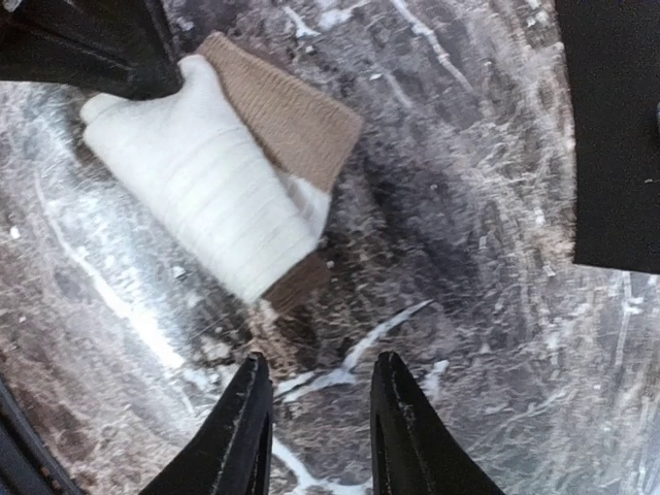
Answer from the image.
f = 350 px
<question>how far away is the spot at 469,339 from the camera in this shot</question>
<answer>roughly 14.6 centimetres</answer>
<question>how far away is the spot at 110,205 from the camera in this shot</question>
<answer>roughly 11.1 centimetres</answer>
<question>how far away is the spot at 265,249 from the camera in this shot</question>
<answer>roughly 8.4 centimetres</answer>
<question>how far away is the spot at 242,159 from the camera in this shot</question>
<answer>roughly 8.9 centimetres</answer>
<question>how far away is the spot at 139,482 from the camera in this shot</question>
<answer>roughly 11.7 centimetres</answer>
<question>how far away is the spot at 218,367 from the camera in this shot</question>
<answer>roughly 12.3 centimetres</answer>
